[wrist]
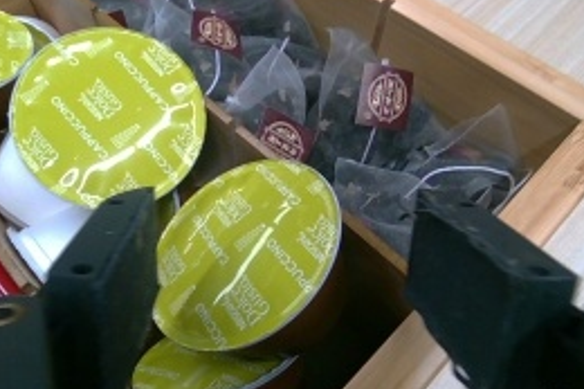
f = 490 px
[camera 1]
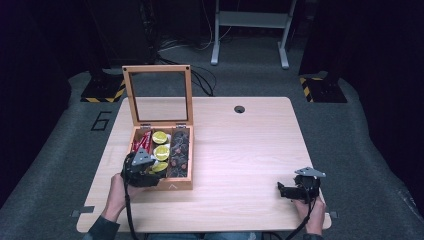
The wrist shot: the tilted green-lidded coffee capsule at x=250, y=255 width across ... 5.2cm
